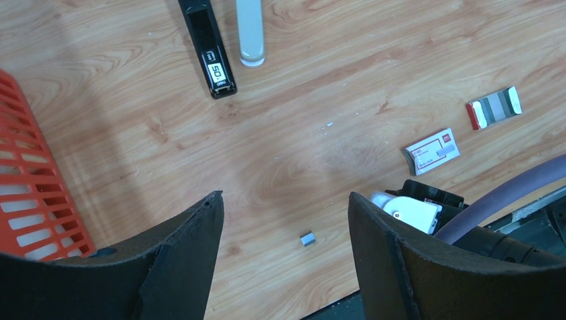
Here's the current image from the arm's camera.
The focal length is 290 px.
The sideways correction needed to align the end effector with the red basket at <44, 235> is 22 cm to the left.
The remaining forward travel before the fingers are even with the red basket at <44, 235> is 3 cm.
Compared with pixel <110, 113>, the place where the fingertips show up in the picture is lower.
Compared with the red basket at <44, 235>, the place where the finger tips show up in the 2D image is higher.
